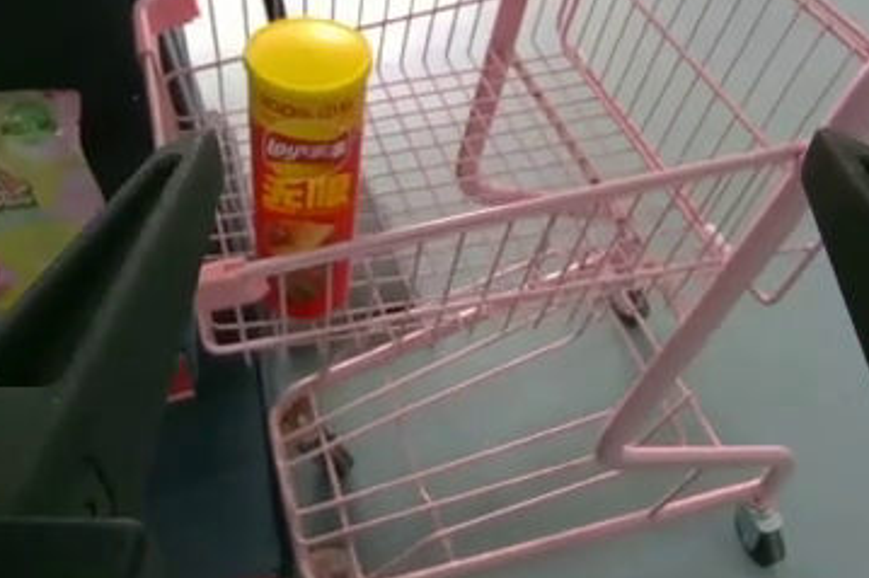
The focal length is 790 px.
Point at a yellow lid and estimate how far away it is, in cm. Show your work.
Pixel: (308, 54)
Edges: (245, 58), (371, 58)
Size in pixels = 371 - 245 = 126 px
Physical size: about 6.7 cm
Distance from the camera = focal length * physical size / size in pixels = 790 * 6.7 / 126 = 42.0 cm
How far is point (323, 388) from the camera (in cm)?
110.7
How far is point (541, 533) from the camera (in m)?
1.084
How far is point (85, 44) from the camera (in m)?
0.750
